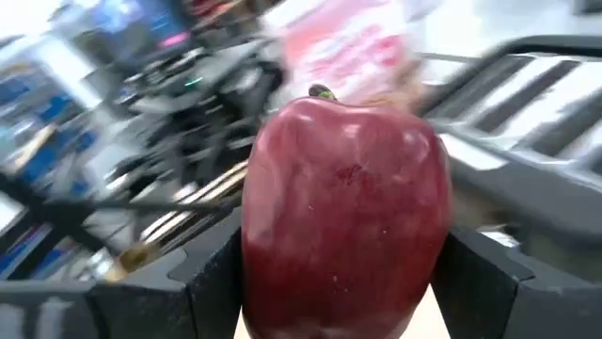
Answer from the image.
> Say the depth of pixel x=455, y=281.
About 80 mm.
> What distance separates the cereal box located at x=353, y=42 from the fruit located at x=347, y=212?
About 459 mm.
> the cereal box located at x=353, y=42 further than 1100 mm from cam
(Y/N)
N.
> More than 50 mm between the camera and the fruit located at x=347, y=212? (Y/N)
Y.
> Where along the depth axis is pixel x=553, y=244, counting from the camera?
About 219 mm.
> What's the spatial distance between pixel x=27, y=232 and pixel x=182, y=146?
About 443 mm.
